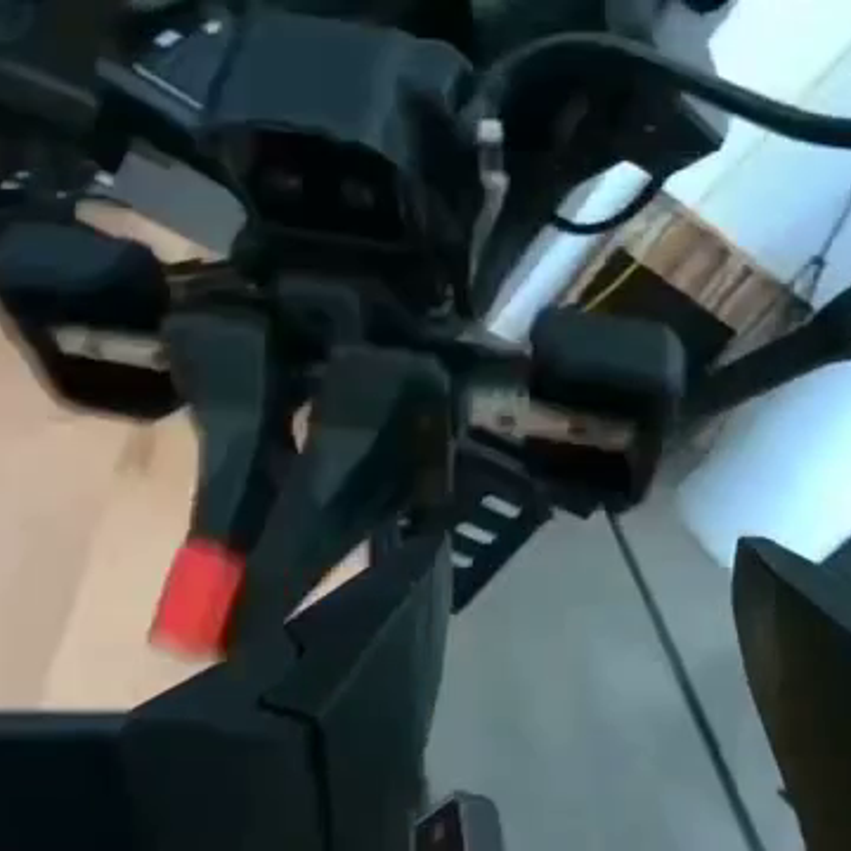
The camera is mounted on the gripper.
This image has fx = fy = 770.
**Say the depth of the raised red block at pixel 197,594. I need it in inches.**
6.5 in

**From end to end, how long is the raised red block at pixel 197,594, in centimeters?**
2.5 cm

